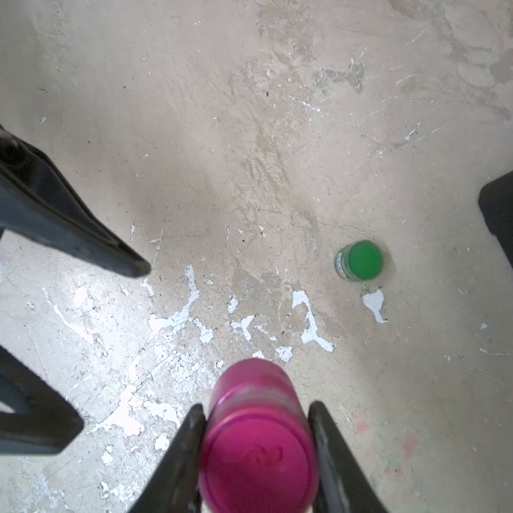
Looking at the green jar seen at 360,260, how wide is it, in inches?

1.6 in

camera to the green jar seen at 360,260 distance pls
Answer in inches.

9.7 in

